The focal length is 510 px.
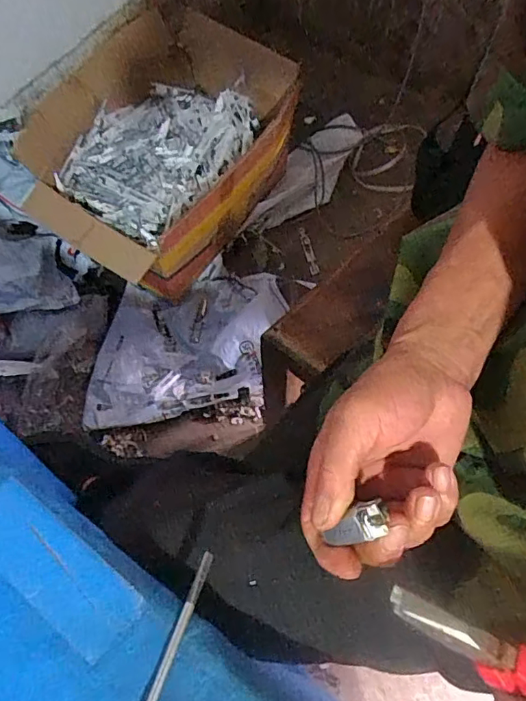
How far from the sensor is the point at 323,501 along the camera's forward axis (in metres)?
0.28

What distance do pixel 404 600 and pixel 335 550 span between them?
46 millimetres

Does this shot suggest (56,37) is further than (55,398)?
Yes

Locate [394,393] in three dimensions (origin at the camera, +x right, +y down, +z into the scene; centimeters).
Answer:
(7.4, 2.4, 28.5)

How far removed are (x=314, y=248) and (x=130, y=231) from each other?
1.341 ft

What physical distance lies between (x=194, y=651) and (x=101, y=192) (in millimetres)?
836

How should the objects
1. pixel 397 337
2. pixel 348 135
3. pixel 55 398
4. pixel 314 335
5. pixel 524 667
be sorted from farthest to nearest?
pixel 348 135 → pixel 55 398 → pixel 314 335 → pixel 397 337 → pixel 524 667

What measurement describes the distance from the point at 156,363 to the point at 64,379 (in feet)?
0.57

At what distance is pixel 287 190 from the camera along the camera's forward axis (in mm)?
1105

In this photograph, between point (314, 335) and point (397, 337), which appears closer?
point (397, 337)

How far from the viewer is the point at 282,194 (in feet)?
3.62

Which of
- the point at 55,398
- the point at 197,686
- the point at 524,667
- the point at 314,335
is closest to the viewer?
the point at 524,667

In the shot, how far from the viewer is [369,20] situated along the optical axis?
109.3 centimetres

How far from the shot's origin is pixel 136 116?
38.99 inches

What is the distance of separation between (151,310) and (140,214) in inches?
7.95

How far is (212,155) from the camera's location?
3.216 feet

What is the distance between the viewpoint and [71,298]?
969 millimetres

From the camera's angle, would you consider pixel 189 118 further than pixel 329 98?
No

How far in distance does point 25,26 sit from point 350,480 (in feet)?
3.89

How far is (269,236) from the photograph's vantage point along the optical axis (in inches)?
43.83

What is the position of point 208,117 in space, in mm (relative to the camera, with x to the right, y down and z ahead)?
(-109, -470, 1024)

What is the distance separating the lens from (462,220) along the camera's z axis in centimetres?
34.9

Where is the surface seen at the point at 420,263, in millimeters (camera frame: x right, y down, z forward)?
(135, -75, 435)
